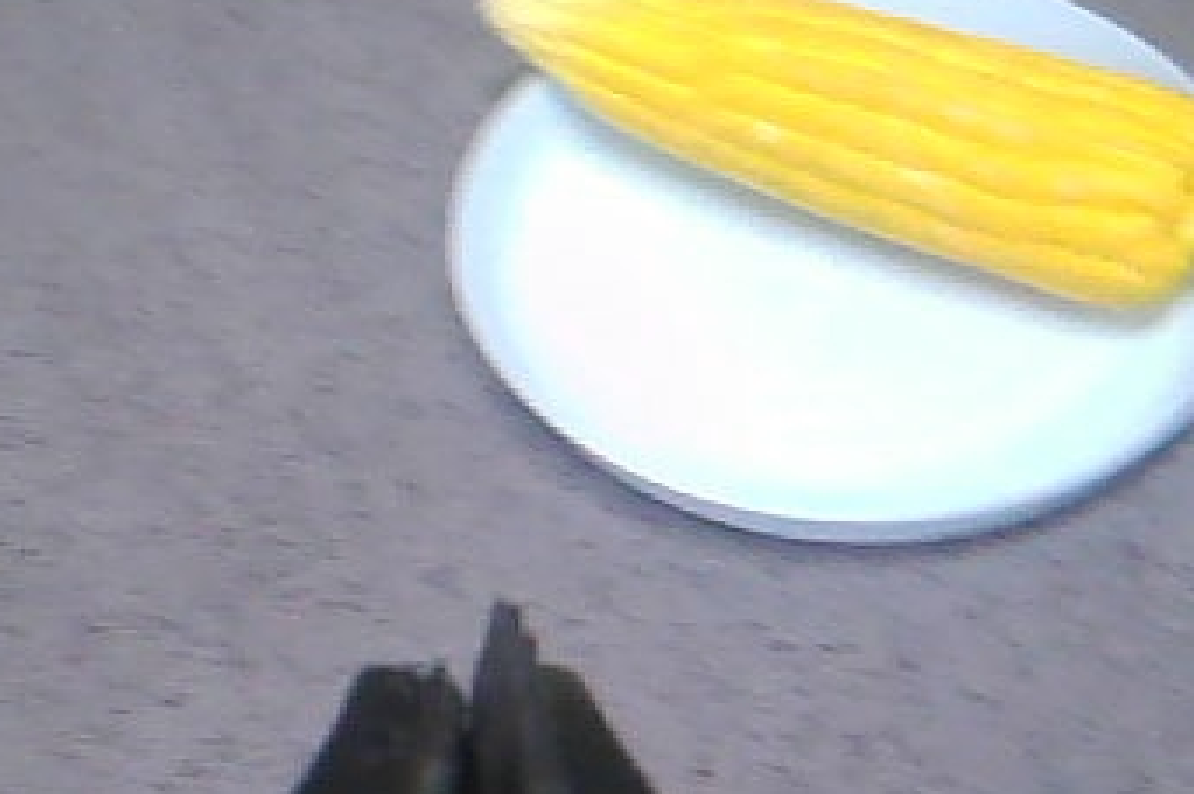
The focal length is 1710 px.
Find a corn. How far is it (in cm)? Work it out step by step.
Location: (1069, 180)
Edges: (828, 219), (882, 17)
Apparent size = √((882 - 828)² + (219 - 17)²) = 209 px
True size ≈ 4.8 cm
Distance from the camera = focal length · true size / apparent size = 1710 · 4.8 / 209 = 39.3 cm
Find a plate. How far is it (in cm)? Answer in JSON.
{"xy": [796, 376], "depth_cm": 39.2}
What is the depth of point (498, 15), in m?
0.448
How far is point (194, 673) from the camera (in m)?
0.369
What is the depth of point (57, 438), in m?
0.422
